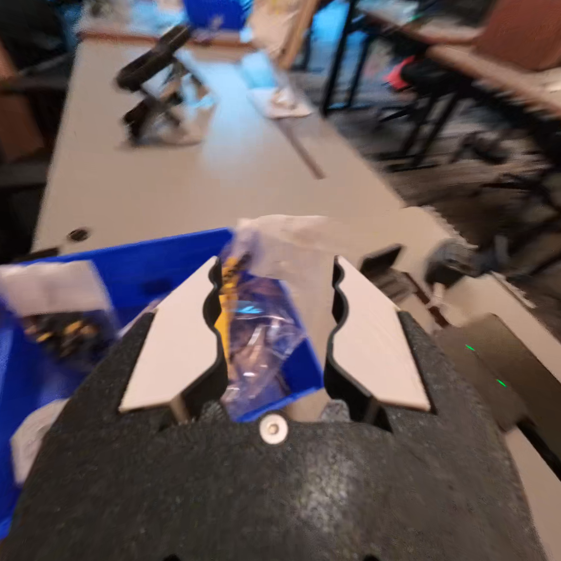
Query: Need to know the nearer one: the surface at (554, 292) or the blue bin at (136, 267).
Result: The blue bin at (136, 267), I think.
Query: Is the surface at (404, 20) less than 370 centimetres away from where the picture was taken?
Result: Yes.
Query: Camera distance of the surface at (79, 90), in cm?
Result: It's roughly 71.7 centimetres from the lens.
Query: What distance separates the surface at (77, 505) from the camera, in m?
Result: Somewhere near 0.043 metres.
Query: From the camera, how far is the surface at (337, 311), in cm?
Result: Maybe 10.9 centimetres.
